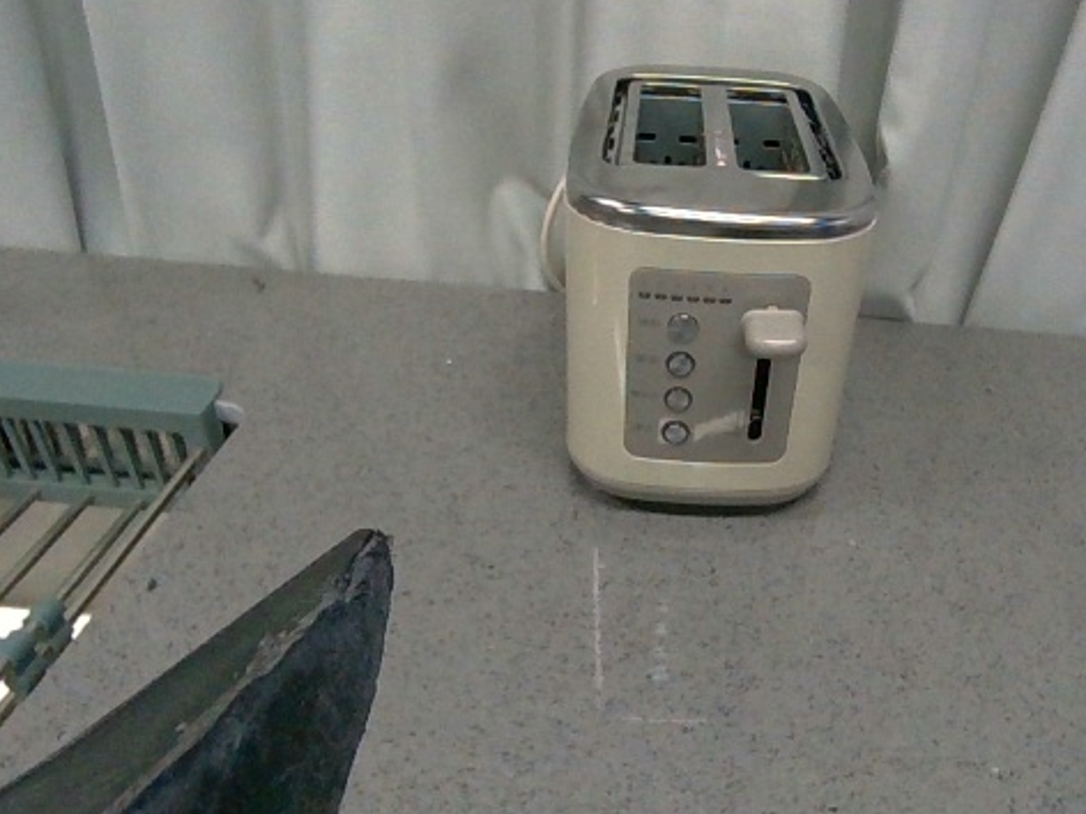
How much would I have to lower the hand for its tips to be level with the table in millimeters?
I'd estimate 269 mm.

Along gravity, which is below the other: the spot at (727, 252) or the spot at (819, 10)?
It's the spot at (727, 252).

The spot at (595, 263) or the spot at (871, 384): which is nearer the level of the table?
It's the spot at (871, 384).

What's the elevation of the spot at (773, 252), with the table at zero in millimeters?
Its height is 169 mm.

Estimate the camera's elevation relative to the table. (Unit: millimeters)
The camera is at 339 mm.

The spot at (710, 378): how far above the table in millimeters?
It's 101 mm up.

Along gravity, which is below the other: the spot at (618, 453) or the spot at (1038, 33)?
The spot at (618, 453) is lower.

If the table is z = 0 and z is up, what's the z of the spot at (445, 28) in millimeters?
It's 201 mm up.

